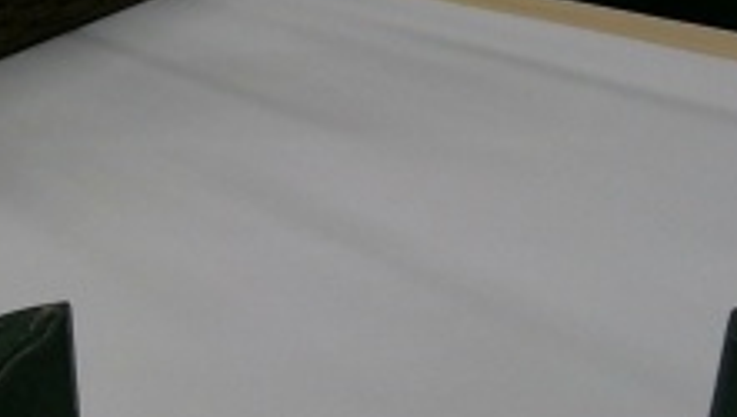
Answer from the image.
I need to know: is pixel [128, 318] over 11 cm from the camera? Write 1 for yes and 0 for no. 1
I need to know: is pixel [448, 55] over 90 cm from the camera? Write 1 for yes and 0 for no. 0
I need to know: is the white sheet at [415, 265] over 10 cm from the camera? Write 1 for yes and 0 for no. 1
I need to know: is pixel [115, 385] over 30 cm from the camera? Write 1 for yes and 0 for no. 0
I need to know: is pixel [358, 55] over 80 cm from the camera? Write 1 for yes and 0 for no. 0
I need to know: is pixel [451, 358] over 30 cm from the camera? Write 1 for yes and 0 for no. 0
